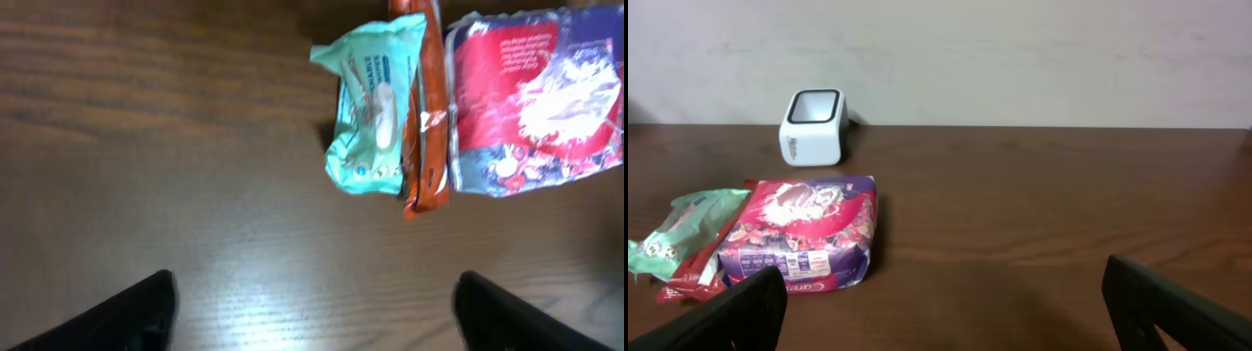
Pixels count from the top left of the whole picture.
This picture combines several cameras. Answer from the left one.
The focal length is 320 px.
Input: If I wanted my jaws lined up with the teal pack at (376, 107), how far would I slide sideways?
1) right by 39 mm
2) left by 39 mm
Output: 1
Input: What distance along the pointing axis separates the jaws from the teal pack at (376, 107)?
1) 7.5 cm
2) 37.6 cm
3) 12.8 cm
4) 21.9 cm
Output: 3
